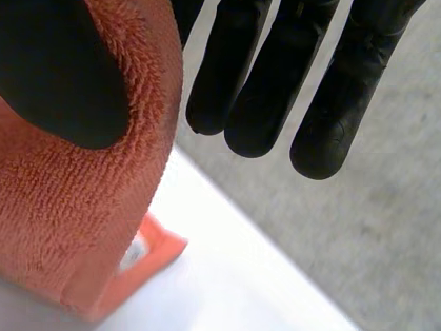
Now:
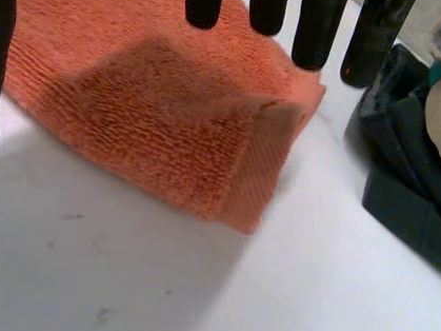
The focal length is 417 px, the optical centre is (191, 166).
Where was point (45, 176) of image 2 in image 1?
out of view
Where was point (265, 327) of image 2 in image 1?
out of view
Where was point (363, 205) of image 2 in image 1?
out of view
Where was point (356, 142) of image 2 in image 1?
out of view
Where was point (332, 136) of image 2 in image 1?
out of view
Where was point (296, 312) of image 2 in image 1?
out of view
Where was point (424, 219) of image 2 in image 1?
out of view
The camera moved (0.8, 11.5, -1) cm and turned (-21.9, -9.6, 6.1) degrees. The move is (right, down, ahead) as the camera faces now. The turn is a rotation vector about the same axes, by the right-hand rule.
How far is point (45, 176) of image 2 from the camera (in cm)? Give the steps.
Match in image 1: out of view, so can't triangulate
Estimated depth: about 14.3 cm
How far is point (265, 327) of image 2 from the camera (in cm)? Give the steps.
Match in image 1: out of view, so can't triangulate
Estimated depth: about 15.0 cm
